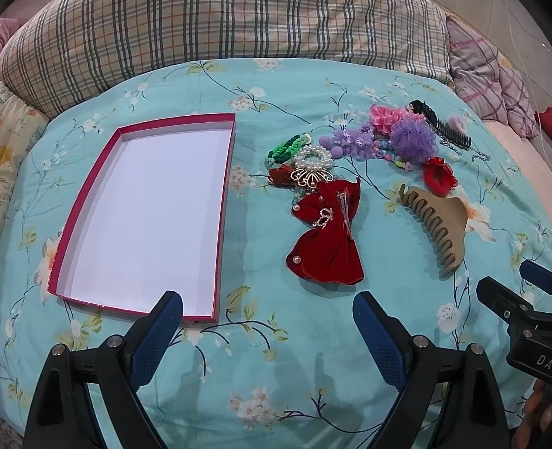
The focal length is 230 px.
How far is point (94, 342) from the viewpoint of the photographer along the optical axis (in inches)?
5.96

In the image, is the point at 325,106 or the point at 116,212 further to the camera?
the point at 325,106

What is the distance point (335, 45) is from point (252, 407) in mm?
685

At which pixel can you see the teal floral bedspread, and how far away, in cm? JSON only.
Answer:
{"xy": [278, 357], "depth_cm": 16.5}

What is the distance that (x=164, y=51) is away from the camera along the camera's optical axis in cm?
34.5

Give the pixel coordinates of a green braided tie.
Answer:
(283, 150)

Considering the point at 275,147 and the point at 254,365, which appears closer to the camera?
the point at 254,365

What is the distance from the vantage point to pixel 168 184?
0.27 m

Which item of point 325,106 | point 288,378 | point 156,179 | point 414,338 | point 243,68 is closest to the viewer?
point 414,338

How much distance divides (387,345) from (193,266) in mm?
188

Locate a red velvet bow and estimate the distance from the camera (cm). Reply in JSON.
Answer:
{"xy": [327, 239], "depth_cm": 20.0}

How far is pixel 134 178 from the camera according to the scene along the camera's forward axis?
26.9cm

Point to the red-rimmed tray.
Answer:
(219,210)

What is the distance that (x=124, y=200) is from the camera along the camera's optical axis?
0.25 m

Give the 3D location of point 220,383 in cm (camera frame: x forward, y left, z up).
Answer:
(14.9, 4.4, -13.0)

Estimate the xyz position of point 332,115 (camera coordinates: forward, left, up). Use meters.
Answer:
(0.344, -0.095, 0.182)

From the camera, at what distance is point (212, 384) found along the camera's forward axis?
14.8cm

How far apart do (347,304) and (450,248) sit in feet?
0.40

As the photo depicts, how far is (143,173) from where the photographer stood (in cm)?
27.4

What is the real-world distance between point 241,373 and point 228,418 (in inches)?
1.71

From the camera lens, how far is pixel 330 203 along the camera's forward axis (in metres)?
0.23

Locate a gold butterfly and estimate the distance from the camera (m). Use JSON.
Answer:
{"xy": [311, 176], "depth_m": 0.272}
